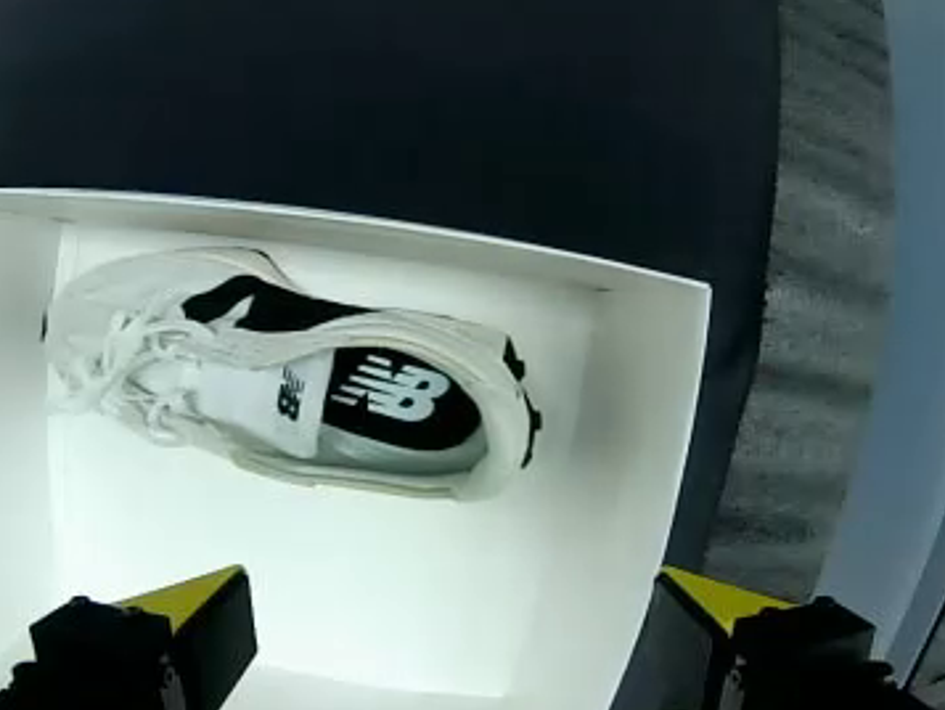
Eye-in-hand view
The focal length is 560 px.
Operator: Let's figure out how wide the shoe is.
Robot: 8.6 cm
Operator: Which object, the shoe or the white shoebox, has more distance to the camera?
Robot: The white shoebox
Operator: The white shoebox at <422, 698> and the shoe at <205, 351>: distance?
Robot: 28.2 cm
